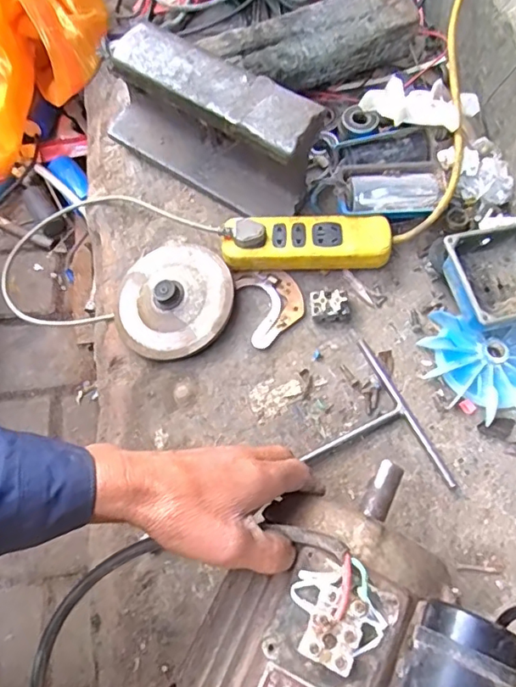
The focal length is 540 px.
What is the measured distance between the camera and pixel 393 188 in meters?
0.624

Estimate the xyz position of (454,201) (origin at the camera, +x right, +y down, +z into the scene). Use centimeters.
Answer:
(23.8, -17.2, 65.4)

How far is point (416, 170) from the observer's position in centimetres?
63.9

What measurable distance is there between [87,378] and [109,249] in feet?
0.661

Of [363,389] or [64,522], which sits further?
[363,389]

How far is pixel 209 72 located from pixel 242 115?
0.067m

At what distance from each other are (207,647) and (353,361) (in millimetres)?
329

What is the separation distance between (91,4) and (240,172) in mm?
376

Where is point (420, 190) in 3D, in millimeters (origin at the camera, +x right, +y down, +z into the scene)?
(189, -178, 627)

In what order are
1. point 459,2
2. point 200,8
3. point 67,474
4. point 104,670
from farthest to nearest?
point 200,8, point 459,2, point 104,670, point 67,474

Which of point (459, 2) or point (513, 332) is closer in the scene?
point (513, 332)

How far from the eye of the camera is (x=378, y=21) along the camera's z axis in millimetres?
687

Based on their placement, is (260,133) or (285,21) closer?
(260,133)

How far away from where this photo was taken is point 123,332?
637 mm

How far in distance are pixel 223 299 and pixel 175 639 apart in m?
0.347

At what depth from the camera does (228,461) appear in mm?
354

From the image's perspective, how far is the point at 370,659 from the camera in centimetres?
33.3

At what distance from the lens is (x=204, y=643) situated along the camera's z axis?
37.5 cm

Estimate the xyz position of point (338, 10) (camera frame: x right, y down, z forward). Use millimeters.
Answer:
(103, -426, 692)

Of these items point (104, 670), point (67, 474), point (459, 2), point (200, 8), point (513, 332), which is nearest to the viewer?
point (67, 474)

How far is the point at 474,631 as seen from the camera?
30.4 centimetres

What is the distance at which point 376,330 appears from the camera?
0.614 m

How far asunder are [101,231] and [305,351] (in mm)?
328
